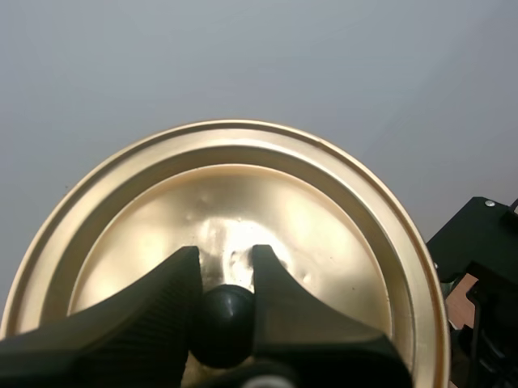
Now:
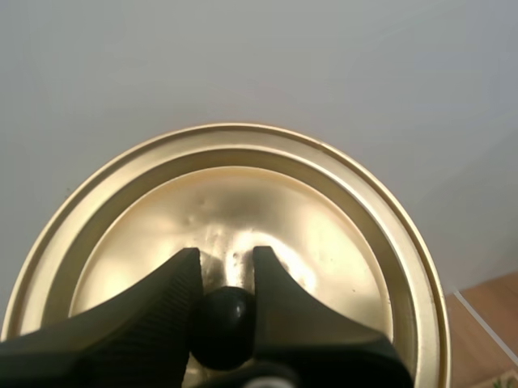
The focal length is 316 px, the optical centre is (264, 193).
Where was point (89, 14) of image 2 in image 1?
out of view
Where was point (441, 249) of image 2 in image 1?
[439, 168]
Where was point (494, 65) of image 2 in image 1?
out of view
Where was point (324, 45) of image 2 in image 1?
out of view
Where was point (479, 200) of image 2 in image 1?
[465, 102]
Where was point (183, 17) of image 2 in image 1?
out of view
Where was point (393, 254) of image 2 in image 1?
moved
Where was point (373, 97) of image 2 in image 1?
out of view
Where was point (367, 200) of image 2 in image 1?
moved
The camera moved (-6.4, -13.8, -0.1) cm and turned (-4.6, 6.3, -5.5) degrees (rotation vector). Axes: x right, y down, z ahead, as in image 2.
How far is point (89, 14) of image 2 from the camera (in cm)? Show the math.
Match in image 1: out of view, so can't triangulate
Depth ≈ 17.6 cm
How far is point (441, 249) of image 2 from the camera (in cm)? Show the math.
Match in image 1: (439, 168)
Lens distortion: small
Corrected for the turn = (439, 168) rotated by (4.6, -6.3, 5.5) degrees = (400, 159)
Parallax in y = 159 - 249 = -90 px
Pixels from centre = 159 - 193 = -34 px
Depth = (focal length · move down - pixels from centre · move ahead) / parallax = (316 · (-13.8) - (-34) · (-0.1)) / (-90) = (-4360.8 - 3.4) / (-90) = -4364.2 / (-90) = 48.5 cm
